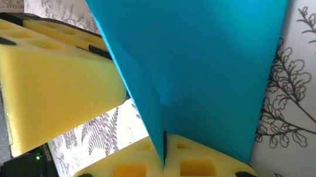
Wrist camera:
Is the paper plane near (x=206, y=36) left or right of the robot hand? right
